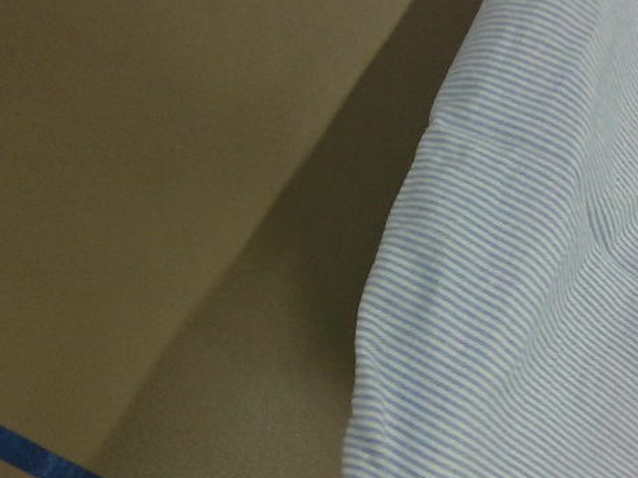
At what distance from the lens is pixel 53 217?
0.208 meters

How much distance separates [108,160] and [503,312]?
14.1 cm

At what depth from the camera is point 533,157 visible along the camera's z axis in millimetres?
228

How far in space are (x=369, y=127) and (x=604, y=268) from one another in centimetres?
10.9

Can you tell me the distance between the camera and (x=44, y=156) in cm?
20.5

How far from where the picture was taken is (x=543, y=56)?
0.229 m

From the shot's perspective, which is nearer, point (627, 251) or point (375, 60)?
point (375, 60)

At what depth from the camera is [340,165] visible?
0.228 m

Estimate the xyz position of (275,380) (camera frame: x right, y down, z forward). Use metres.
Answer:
(-0.016, 0.051, 0.231)

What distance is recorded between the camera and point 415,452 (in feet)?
0.653

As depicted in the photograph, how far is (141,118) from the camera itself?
21.1cm

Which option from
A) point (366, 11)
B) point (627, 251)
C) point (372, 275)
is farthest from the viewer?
point (627, 251)

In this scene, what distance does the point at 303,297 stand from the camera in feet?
0.755

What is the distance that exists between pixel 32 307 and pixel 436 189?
14.0 centimetres

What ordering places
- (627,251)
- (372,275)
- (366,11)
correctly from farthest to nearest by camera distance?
(627,251) > (366,11) > (372,275)

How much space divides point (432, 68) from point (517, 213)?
0.062m

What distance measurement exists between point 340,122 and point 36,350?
0.129 meters

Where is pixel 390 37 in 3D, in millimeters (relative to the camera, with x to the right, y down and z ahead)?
(26, -73, 228)

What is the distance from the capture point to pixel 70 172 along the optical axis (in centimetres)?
20.8

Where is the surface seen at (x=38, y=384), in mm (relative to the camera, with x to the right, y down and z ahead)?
(-93, 48, 211)

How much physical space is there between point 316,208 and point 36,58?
104 mm

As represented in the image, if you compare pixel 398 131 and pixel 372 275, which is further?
pixel 398 131

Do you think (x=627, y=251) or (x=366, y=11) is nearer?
(x=366, y=11)
